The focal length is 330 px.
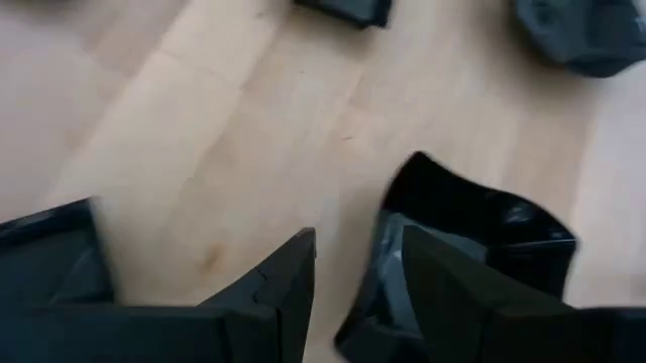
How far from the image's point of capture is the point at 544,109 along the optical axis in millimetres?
198

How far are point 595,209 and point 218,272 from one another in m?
0.211

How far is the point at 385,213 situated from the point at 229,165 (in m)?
0.073

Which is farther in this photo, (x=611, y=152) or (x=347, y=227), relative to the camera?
(x=611, y=152)

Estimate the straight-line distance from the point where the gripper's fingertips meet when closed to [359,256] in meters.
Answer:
0.048

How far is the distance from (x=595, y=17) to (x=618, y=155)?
0.085 meters

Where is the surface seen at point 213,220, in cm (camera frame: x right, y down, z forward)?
(-4.9, 1.6, 14.4)

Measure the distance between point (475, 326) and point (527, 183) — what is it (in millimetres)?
150

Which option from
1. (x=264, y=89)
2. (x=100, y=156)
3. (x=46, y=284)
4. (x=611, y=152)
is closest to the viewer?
(x=46, y=284)

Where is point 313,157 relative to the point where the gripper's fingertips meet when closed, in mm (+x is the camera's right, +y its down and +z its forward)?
(-16, -31, 51)

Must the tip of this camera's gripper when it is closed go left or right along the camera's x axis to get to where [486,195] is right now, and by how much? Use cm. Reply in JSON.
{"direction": "right", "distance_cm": 6.0}

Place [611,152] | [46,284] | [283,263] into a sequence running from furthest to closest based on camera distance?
[611,152] > [46,284] > [283,263]

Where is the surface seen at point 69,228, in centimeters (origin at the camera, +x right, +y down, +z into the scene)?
(-9.8, 1.7, 12.4)

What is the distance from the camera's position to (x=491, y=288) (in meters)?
0.064

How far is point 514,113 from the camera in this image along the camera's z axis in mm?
192

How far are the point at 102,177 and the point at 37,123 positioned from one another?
36mm

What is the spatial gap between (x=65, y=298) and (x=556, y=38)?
27.0 cm

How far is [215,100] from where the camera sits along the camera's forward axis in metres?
0.156

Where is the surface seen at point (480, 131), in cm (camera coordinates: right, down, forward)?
(8.9, -2.9, 18.4)

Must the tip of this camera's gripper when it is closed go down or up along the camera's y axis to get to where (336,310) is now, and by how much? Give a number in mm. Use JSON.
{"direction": "down", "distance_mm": 39}

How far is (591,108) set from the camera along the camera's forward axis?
206mm

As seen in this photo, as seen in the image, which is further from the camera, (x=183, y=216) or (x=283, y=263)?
(x=183, y=216)

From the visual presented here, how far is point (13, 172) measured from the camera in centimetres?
13.2

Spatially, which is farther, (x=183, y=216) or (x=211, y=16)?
(x=211, y=16)

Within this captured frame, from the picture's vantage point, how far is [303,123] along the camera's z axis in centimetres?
16.3

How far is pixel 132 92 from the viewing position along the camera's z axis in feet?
0.489

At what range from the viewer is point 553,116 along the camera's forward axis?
0.650ft
